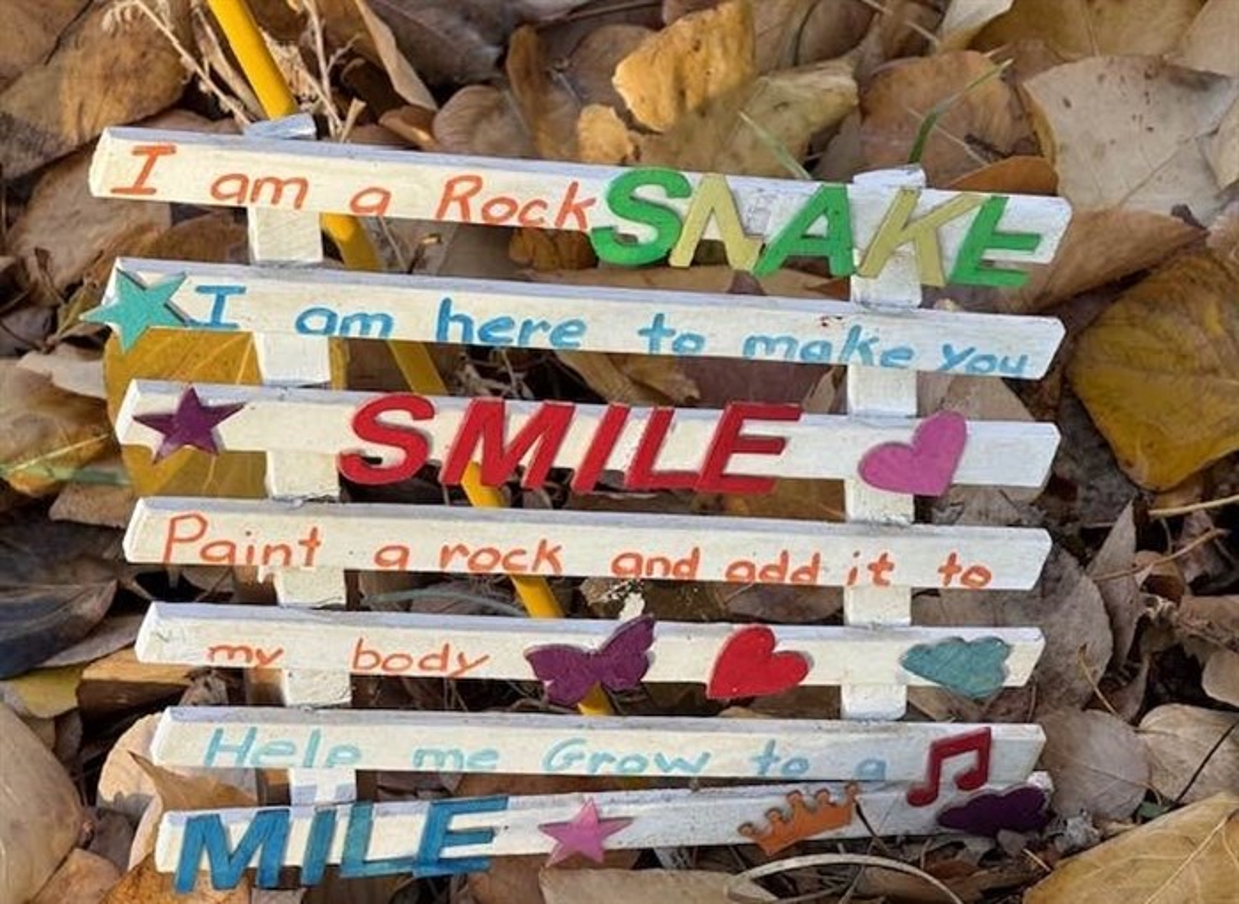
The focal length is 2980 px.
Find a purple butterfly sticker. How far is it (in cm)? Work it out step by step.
Pixel: (594, 663)
Endpoints: (539, 679), (653, 644)
Span in pixels = sqrt((653 - 539)^2 + (679 - 644)^2) = 119 px
Real span ≈ 3.5 cm
Depth = focal length * real span / span in pixels = 2980 * 3.5 / 119 = 87.6 cm
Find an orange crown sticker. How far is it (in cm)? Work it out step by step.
Pixel: (803, 819)
Endpoints: (748, 839), (858, 794)
Span in pixels = sqrt((858 - 748)^2 + (839 - 794)^2) = 119 px
Real span ≈ 3.6 cm
Depth = focal length * real span / span in pixels = 2980 * 3.6 / 119 = 90.2 cm
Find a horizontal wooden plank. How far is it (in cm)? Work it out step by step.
Pixel: (495, 192)
Endpoints: (91, 163), (1062, 227)
Span in pixels = sqrt((1062 - 91)^2 + (227 - 163)^2) = 973 px
Real span ≈ 26.3 cm
Depth = focal length * real span / span in pixels = 2980 * 26.3 / 973 = 80.5 cm
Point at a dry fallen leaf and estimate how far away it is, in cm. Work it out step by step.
Pixel: (1099, 256)
Endpoints: (998, 303), (1181, 220)
Span in pixels = sqrt((1181 - 998)^2 + (303 - 220)^2) = 201 px
Real span ≈ 6.5 cm
Depth = focal length * real span / span in pixels = 2980 * 6.5 / 201 = 96.4 cm
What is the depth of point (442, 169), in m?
0.81
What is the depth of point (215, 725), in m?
0.87
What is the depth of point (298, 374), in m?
0.83
